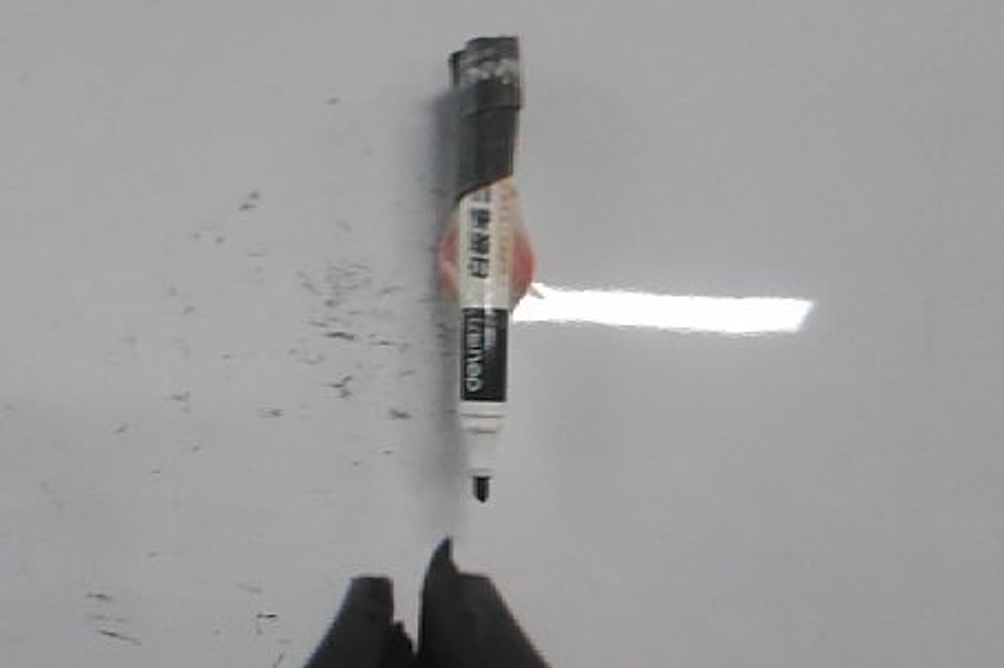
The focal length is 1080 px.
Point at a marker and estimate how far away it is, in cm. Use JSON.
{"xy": [485, 69], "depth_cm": 31.3}
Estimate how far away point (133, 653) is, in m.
0.345
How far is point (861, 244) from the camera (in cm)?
34.9
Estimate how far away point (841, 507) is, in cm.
35.3
